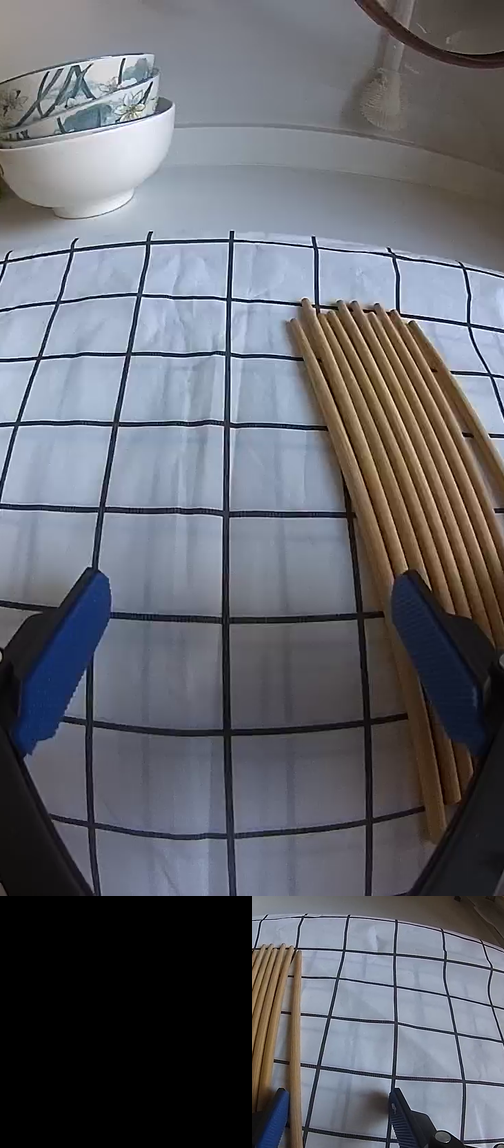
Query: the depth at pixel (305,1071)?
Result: 4.9 inches or so.
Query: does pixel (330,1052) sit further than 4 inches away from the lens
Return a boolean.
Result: true
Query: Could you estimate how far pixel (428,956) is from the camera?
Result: That's 7.6 inches.
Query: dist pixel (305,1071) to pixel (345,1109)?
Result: Estimated: 1.4 inches.
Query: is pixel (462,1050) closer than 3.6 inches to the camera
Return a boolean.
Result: false
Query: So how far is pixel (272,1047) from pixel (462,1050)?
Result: Around 5.2 inches.
